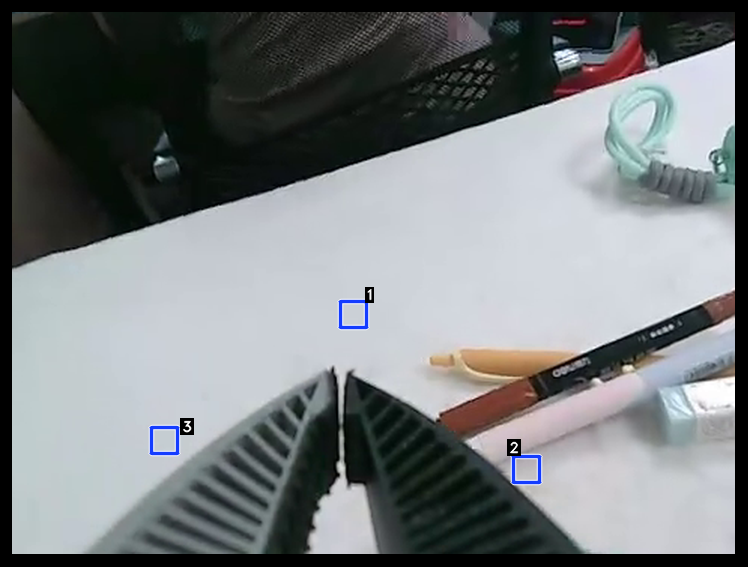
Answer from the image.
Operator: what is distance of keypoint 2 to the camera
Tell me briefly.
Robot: Approximately 9.3 inches.
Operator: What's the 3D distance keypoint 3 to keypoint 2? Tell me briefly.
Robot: About 5.5 inches apart.
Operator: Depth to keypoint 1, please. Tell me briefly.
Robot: 12.0 inches, roughly.
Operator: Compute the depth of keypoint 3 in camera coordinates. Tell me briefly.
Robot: Somewhere near 10.7 inches.
